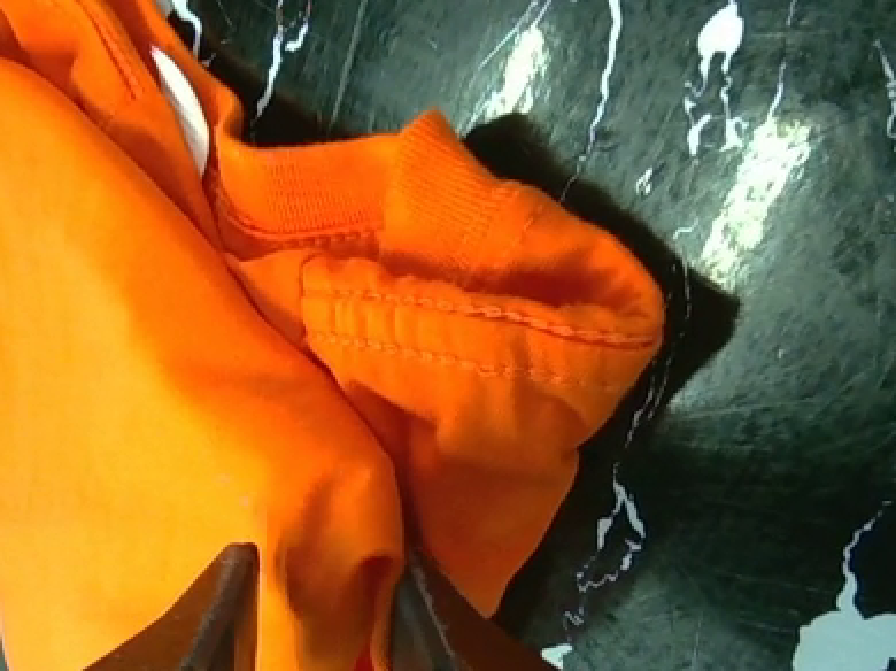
Determine if the end effector, advanced 2 cm along its pointing direction, would still be short of the orange cloth at column 288, row 345. Answer yes or no.
Answer:
yes
Estimate the left/right move needed to align the gripper with the orange cloth at column 288, row 345. Give it in centimetres.
Answer:
0.6 left
